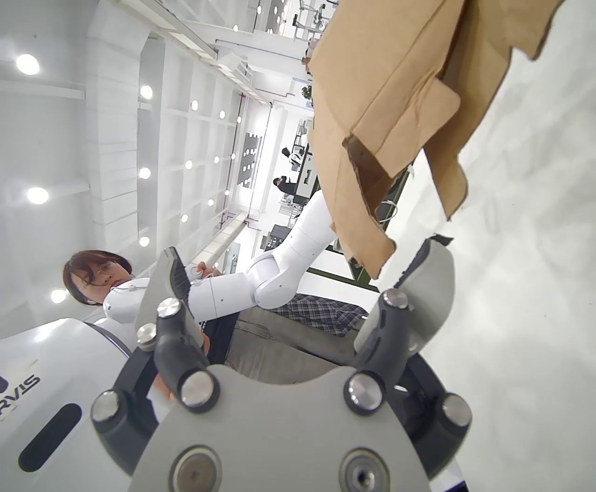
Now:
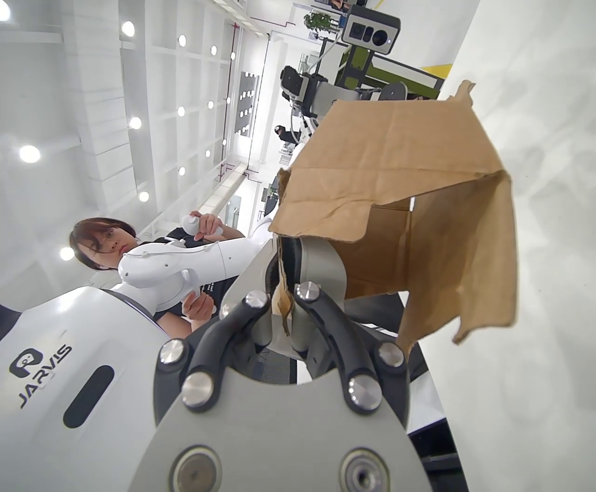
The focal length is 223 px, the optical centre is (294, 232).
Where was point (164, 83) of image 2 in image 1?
[175, 140]
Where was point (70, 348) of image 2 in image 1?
[38, 379]
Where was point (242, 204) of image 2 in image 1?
[241, 251]
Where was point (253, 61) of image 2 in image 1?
[256, 124]
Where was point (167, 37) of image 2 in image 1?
[181, 101]
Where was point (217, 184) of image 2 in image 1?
[217, 231]
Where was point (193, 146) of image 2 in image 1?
[197, 196]
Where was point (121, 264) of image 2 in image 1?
[107, 298]
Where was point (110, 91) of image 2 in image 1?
[124, 144]
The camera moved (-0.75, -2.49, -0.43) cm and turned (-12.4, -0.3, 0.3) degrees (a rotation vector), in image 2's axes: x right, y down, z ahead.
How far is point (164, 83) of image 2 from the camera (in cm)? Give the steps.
In image 1: (175, 140)
Lens distortion: too large to triangulate
Depth ≈ 406.6 cm
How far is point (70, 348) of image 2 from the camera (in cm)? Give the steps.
In image 1: (38, 379)
Lens distortion: too large to triangulate
Depth ≈ 23.6 cm
